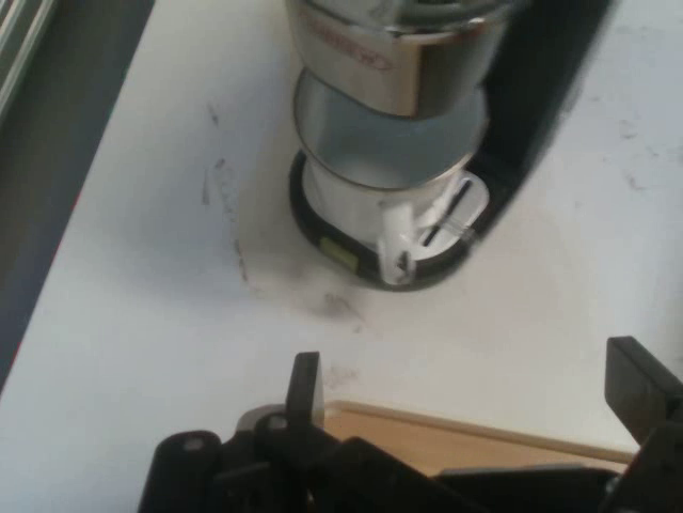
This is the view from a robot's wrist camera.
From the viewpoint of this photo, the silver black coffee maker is 319 mm away.
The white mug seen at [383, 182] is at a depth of 368 mm.
